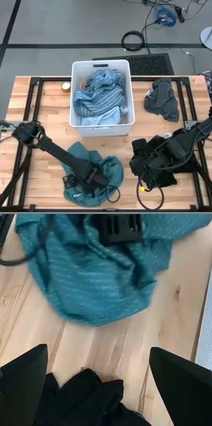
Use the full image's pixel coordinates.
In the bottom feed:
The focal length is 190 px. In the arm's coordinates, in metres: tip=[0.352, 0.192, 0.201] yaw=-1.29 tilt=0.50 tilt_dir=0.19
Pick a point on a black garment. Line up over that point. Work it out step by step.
Black garment: pixel (87, 394)
Where the gripper would land: (82, 349)
Error right in the image: about 0.006 m
Error up in the image: about -0.068 m
Image right, in the arm's axes = (cos(yaw), sin(yaw)) = (cos(-1.29), sin(-1.29)) = (0.277, -0.961)
Image up, in the arm's axes = (-sin(yaw), cos(yaw)) = (0.961, 0.277)
Move = error right * image right + error up * image up = 0.006 * (0.277, -0.961) + (-0.068) * (0.961, 0.277) = (-0.064, -0.025) m
Target = tip + move = (0.352, 0.192) + (-0.064, -0.025) = (0.288, 0.167) m
Length of the move = sqrt((-0.064)^2 + (-0.025)^2) = 0.069 m
Lined up before the move (within 0.02 m)? 0.069 >= 0.02, so no
